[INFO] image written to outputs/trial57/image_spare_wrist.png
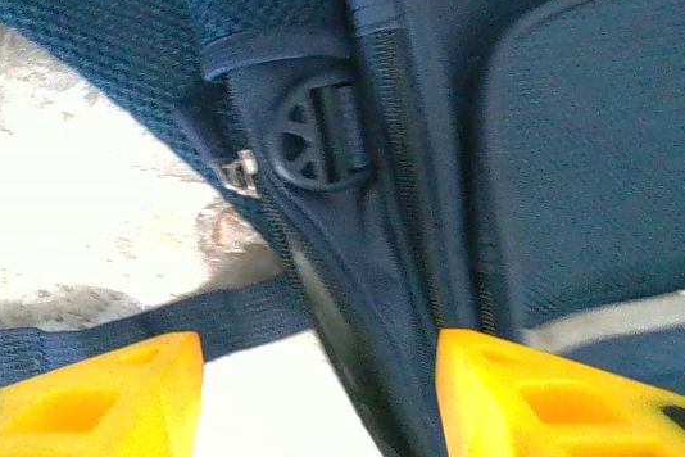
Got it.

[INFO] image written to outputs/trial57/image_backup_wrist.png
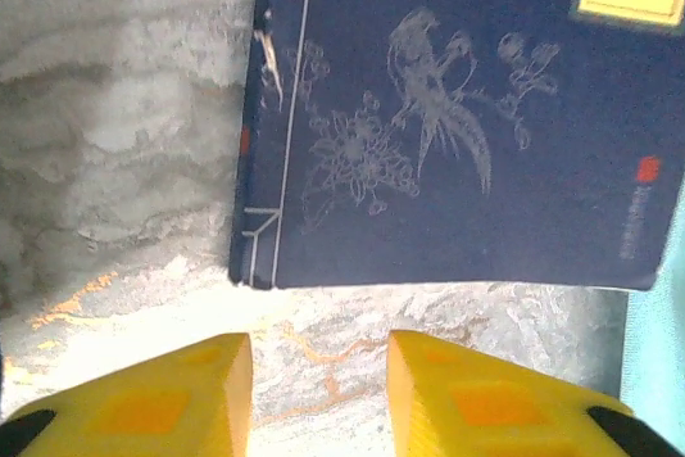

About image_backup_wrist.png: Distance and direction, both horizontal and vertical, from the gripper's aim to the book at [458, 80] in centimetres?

Right 3.6cm, up 3.7cm.

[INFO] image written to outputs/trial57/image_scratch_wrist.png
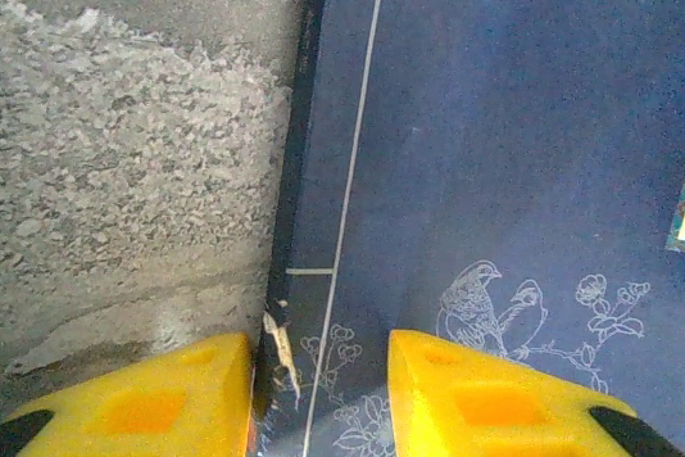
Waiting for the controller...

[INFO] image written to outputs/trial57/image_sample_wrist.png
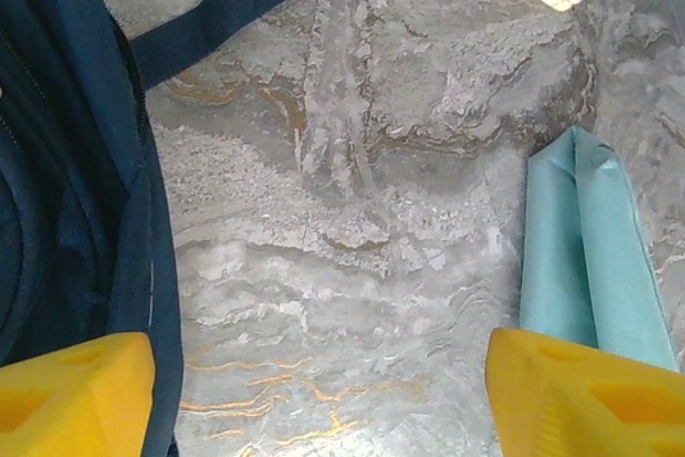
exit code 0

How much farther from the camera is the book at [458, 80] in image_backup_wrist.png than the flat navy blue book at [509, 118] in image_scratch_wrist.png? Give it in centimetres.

3.7cm.

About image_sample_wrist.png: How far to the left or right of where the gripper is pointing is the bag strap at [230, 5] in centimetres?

Left 4.4cm.

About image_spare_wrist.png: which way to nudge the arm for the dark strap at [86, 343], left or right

Left.

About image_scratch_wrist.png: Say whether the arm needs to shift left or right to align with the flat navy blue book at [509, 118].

Right.

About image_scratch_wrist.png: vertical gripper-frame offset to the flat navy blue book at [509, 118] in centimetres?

Up 4.0cm.

